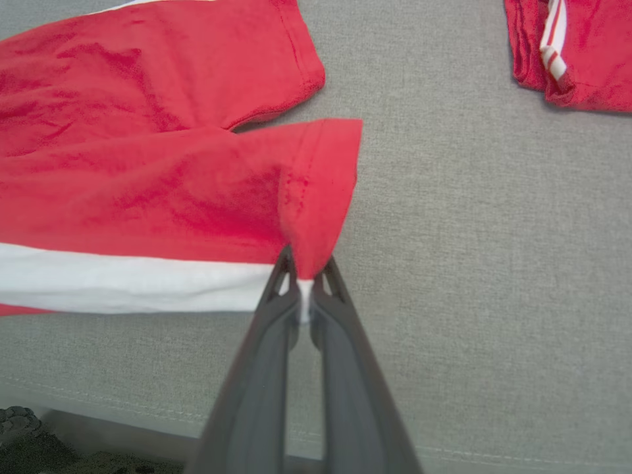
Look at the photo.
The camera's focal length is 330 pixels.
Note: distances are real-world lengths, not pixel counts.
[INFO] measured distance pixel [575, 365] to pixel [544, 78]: 202 mm
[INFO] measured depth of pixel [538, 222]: 218 mm
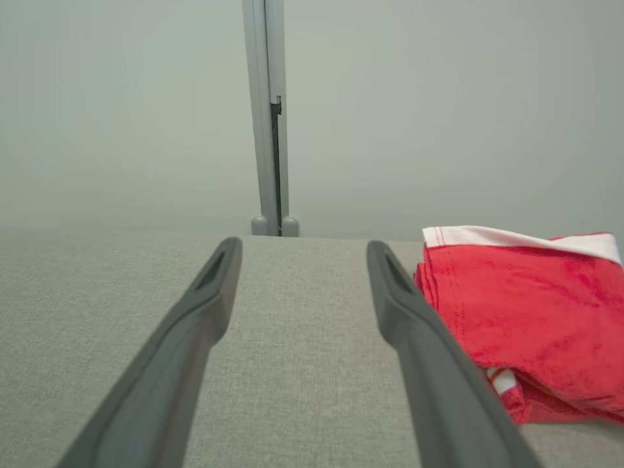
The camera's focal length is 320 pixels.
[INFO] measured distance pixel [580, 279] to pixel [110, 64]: 783 mm
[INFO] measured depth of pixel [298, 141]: 635 mm
